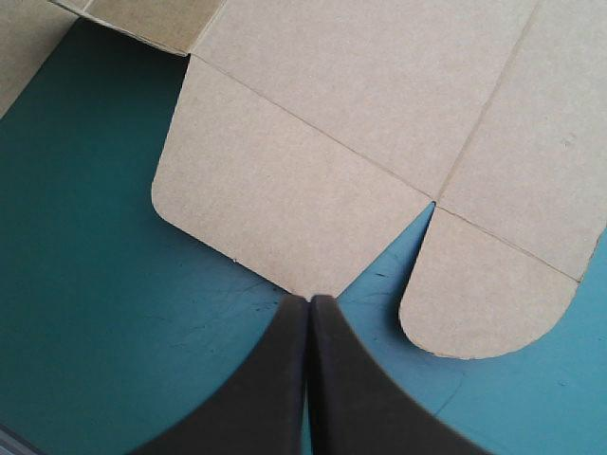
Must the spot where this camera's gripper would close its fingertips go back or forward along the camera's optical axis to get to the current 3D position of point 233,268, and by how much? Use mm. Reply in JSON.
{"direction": "forward", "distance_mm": 170}

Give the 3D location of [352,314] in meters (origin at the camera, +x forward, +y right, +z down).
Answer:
(0.288, 0.031, 0.067)

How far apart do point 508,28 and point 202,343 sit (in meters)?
0.294

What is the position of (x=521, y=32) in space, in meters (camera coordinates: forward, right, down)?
(0.329, 0.152, -0.120)

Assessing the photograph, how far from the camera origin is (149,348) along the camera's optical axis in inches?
11.11

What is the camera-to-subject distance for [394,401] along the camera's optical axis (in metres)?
0.074

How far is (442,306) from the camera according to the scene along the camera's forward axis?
11.35 inches

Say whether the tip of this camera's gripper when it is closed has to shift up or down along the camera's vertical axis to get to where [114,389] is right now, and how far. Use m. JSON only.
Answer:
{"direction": "down", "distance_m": 0.076}

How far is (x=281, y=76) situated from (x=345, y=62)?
45 millimetres

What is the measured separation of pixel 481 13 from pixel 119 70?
0.253 m

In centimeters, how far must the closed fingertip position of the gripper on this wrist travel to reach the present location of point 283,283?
16.4

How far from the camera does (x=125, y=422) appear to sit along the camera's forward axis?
0.897 feet

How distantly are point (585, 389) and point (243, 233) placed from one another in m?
0.225

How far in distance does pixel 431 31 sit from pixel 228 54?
141mm

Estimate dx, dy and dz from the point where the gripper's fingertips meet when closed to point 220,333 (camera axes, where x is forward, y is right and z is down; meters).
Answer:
(0.162, -0.051, 0.045)

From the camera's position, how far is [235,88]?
0.310 metres

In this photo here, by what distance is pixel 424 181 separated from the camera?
0.305m

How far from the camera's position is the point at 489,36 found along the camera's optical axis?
0.328m

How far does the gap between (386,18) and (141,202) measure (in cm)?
20.8

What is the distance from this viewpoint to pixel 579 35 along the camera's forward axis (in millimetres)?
329

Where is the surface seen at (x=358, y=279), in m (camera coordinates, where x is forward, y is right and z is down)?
(0.292, 0.035, 0.046)

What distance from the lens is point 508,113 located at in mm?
316
